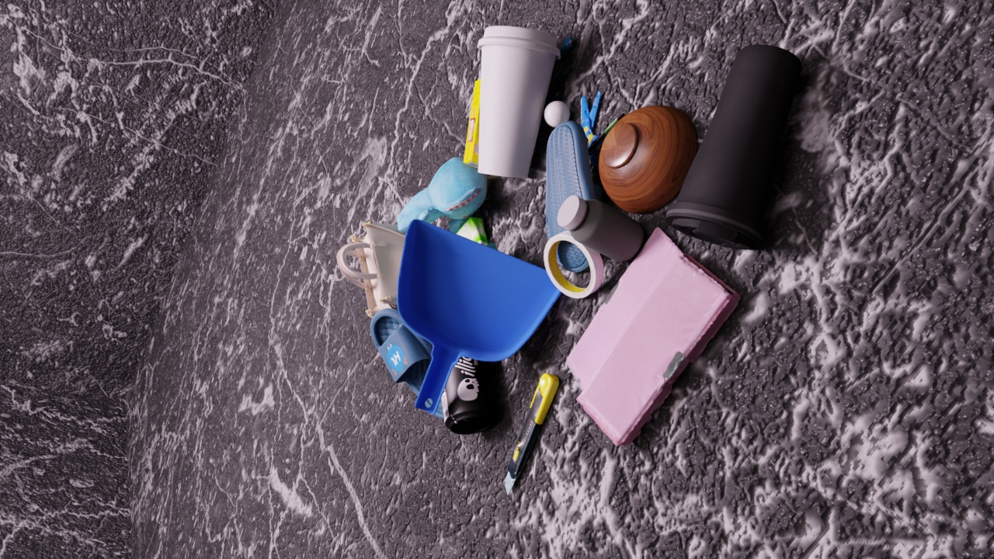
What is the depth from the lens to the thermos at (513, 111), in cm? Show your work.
Edge pixels: (521, 27), (506, 177)
Actual span across the line of sight ≈ 24.0 cm
Span in the image = √((521 − 506)² + (177 − 27)²) = 151 px
Focal length ≈ 710 px
Depth = focal length × actual span / span in the image = 710 × 24.0 / 151 = 112.8 cm
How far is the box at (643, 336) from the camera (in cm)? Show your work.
Edge pixels: (698, 263), (585, 412)
Actual span across the line of sight ≈ 23.1 cm
Span in the image = √((698 − 585)² + (412 − 263)²) = 187 px
Depth = focal length × actual span / span in the image = 710 × 23.1 / 187 = 87.7 cm
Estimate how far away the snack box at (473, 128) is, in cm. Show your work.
Edge pixels: (476, 80), (473, 167)
Actual span across the line of sight ≈ 14.9 cm
Span in the image = √((476 − 473)² + (167 − 80)²) = 87 px
Depth = focal length × actual span / span in the image = 710 × 14.9 / 87 = 121.6 cm
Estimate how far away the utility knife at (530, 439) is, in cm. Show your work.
Edge pixels: (552, 374), (507, 494)
Actual span across the line of sight ≈ 18.3 cm
Span in the image = √((552 − 507)² + (494 − 374)²) = 128 px
Depth = focal length × actual span / span in the image = 710 × 18.3 / 128 = 101.5 cm
